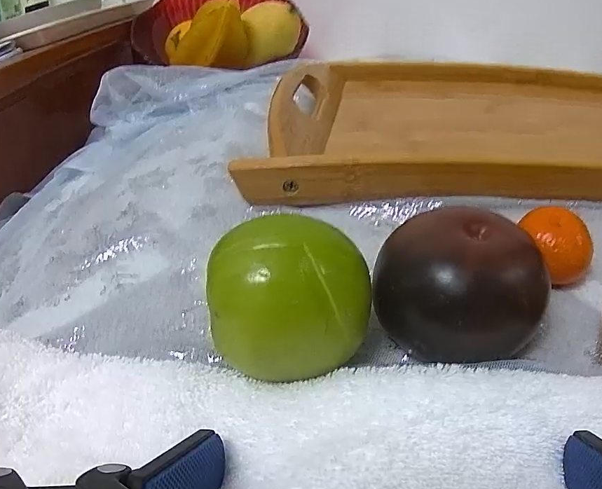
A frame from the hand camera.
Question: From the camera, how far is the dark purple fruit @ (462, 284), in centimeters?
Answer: 16.6 centimeters or so.

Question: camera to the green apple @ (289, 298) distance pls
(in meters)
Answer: I'd say 0.158 meters.

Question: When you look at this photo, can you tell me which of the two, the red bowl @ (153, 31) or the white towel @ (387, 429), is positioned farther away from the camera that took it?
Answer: I think the red bowl.

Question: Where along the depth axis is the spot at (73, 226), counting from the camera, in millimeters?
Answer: Somewhere near 317 millimeters.

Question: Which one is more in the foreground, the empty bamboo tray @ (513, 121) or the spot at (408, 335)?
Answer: The spot at (408, 335) is nearer the lens.

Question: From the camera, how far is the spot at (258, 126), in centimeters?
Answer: Close to 39.4 centimeters.

